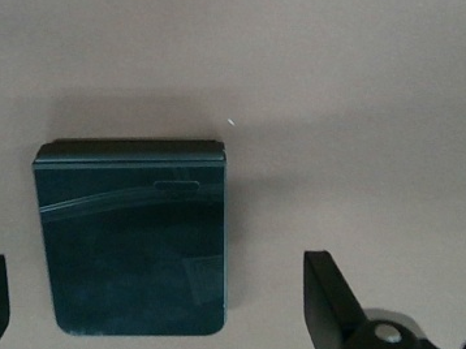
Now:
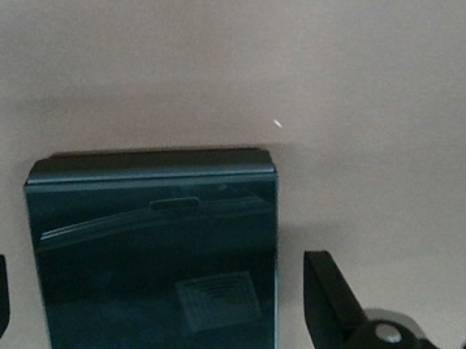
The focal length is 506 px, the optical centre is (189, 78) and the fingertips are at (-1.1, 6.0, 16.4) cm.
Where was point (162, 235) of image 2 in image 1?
[142, 209]
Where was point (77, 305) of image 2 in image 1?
[73, 264]
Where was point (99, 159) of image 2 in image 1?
[93, 145]
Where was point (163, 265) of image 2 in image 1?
[140, 231]
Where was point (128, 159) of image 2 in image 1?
[114, 146]
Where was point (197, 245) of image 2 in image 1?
[166, 215]
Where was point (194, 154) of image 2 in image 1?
[166, 143]
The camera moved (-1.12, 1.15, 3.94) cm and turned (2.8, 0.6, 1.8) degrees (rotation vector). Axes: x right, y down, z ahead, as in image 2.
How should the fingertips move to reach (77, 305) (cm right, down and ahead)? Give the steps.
In image 1: (73, 264)
Lens distortion: small, but the point shifts too little to triangulate reliably
Depth: about 15.0 cm
Right of the camera = (x - centre x) * depth / focal length = (77 - 189) * 15.0 / 506 = -3.3 cm
Down from the camera = (y - centre y) * depth / focal length = (305 - 78) * 15.0 / 506 = 6.7 cm
Offset = (right, down, depth) - fingertips = (-3.3, 6.7, 15.0) - (-1.1, 6.0, 16.4) = (-2.2, 0.7, -1.4) cm
Is that point where the fingertips would close? maybe
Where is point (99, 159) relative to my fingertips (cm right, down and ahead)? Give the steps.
In image 1: (93, 145)
Lens distortion: small, but the point shifts too little to triangulate reliably
Depth: about 14.8 cm
Right of the camera = (x - centre x) * depth / focal length = (99 - 189) * 14.8 / 506 = -2.6 cm
Down from the camera = (y - centre y) * depth / focal length = (159 - 78) * 14.8 / 506 = 2.4 cm
Offset = (right, down, depth) - fingertips = (-2.6, 2.4, 14.8) - (-1.1, 6.0, 16.4) = (-1.5, -3.6, -1.6) cm
Is that point where the fingertips would close? no
